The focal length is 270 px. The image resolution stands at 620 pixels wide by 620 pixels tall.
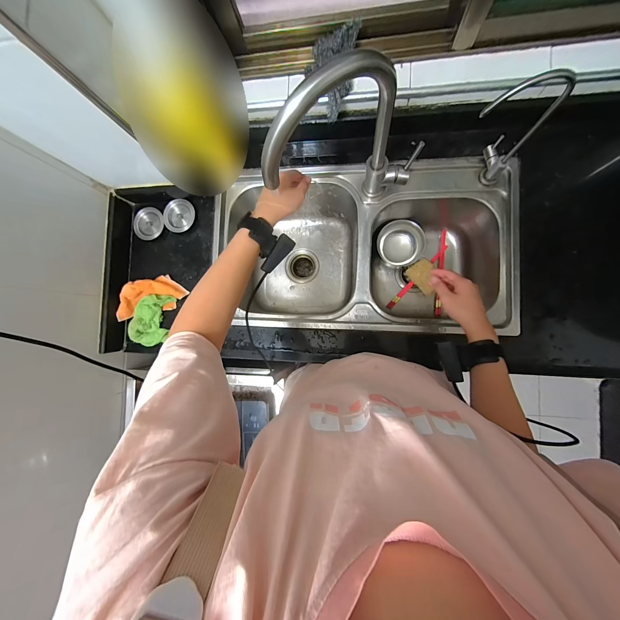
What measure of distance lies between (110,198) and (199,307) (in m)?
0.536

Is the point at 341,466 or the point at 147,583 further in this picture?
the point at 341,466

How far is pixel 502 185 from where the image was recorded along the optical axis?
589mm

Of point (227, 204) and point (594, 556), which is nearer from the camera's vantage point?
point (594, 556)

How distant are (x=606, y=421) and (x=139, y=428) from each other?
1.743m

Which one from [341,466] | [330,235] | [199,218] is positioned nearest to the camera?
[341,466]

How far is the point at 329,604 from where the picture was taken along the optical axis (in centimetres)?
13.4

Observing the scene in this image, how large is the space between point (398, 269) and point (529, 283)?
0.315 metres

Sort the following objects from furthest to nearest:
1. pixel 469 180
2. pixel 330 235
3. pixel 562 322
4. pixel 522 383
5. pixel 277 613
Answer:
pixel 522 383
pixel 330 235
pixel 469 180
pixel 562 322
pixel 277 613

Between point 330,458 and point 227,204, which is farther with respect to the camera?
point 227,204

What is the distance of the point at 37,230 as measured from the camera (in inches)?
23.03

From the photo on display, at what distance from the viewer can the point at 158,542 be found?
0.150 meters

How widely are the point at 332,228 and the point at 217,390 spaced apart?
0.661 m

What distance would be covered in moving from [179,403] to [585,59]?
2.910 ft

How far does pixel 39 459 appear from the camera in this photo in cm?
60.8

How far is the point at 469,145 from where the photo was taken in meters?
0.592

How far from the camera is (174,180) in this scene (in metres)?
0.617

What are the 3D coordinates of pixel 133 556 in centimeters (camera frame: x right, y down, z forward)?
(-9.6, 13.4, 14.5)

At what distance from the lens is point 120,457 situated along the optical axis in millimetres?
197

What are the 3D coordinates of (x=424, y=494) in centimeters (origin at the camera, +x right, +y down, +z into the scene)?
(8.0, 12.9, 18.6)

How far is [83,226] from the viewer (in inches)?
26.77

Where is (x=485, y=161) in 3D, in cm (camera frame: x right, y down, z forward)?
(37.7, -31.9, 57.1)

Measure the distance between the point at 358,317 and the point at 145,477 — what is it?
19.70 inches
